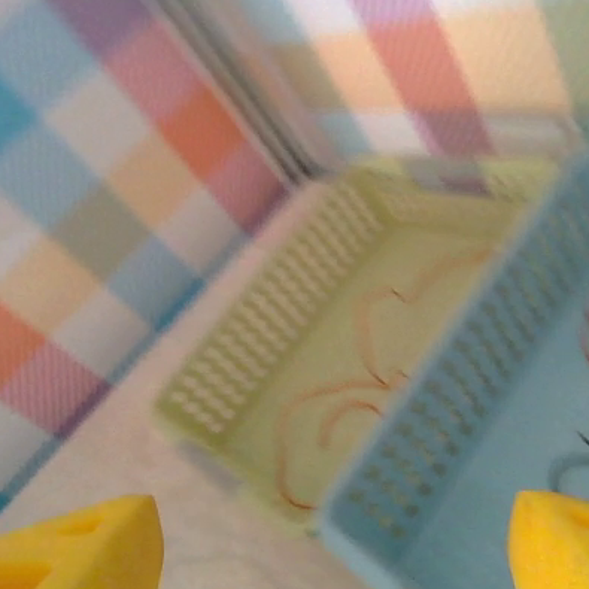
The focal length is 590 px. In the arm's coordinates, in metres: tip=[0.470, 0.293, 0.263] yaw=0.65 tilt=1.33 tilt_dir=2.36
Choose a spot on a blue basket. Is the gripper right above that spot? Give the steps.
Blue basket: at (504, 397)
Where the gripper would land: below the image
Error right in the image ≈ -0.007 m
Error up in the image ≈ 0.192 m
Image right, in the arm's axes = (cos(yaw), sin(yaw)) = (cos(0.65), sin(0.65)) = (0.796, 0.605)
Image up, in the arm's axes = (-sin(yaw), cos(yaw)) = (-0.605, 0.796)
Move = error right * image right + error up * image up = -0.007 * (0.796, 0.605) + 0.192 * (-0.605, 0.796) = (-0.122, 0.149) m
Goal = tip + move = (0.470, 0.293) + (-0.122, 0.149) = (0.348, 0.442) m
Length of the move = sqrt((-0.122)^2 + 0.149^2) = 0.193 m
Lined up (within 0.02 m)? 0.193 >= 0.02, so no
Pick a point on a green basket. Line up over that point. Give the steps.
Green basket: at (282, 389)
Where the gripper would land: below the image
Error right in the image ≈ -0.188 m
Error up in the image ≈ 0.281 m
Image right, in the arm's axes = (cos(yaw), sin(yaw)) = (cos(0.65), sin(0.65)) = (0.796, 0.605)
Image up, in the arm's axes = (-sin(yaw), cos(yaw)) = (-0.605, 0.796)
Move = error right * image right + error up * image up = -0.188 * (0.796, 0.605) + 0.281 * (-0.605, 0.796) = (-0.320, 0.110) m
Goal = tip + move = (0.470, 0.293) + (-0.320, 0.110) = (0.150, 0.403) m
Length of the move = sqrt((-0.320)^2 + 0.110^2) = 0.338 m
Lined up before the move (within 0.02 m)? 0.338 >= 0.02, so no
